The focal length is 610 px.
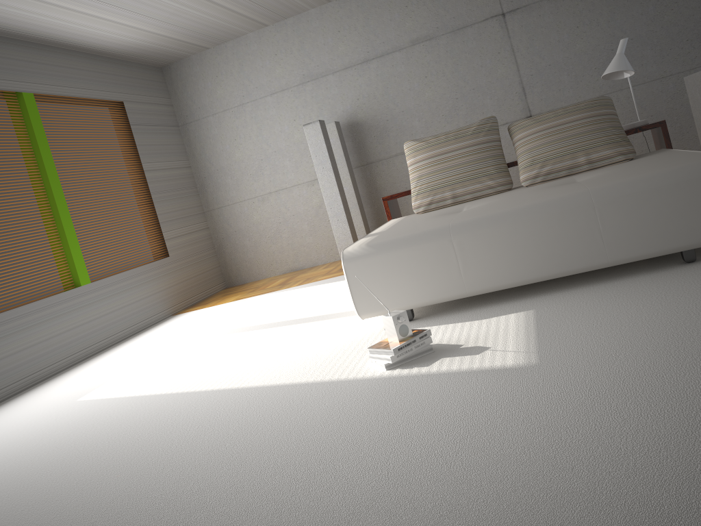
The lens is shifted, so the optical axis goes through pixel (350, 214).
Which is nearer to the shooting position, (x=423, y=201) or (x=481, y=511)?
(x=481, y=511)

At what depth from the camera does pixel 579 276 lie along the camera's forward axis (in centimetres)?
357

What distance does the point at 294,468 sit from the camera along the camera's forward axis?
2.08 meters

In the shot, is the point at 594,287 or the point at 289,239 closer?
the point at 594,287

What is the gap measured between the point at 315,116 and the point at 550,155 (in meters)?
3.92

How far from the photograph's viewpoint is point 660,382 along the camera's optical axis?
1.95 meters

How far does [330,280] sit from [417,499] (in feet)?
15.2

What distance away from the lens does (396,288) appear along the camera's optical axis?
3551 mm

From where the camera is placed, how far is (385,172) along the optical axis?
756 cm

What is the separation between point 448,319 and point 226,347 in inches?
70.6

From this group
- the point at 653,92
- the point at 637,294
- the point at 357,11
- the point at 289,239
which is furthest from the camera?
the point at 289,239

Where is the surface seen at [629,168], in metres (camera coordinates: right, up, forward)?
(1.71, 0.28, 3.72)

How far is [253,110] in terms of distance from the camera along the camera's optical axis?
7.94m

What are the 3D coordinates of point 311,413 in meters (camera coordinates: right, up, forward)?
(-0.16, -0.84, 2.56)

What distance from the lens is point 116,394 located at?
3910 millimetres

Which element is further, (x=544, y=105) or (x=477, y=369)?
(x=544, y=105)

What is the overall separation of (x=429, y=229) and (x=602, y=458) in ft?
6.55

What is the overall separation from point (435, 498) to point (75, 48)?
6.46m

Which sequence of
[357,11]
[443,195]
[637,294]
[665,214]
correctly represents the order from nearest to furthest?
[637,294]
[665,214]
[443,195]
[357,11]

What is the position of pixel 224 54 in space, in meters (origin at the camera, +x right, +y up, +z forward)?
(-1.65, 2.11, 7.96)

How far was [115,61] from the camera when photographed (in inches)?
286

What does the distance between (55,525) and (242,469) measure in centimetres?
69

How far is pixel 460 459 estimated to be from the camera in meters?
1.81
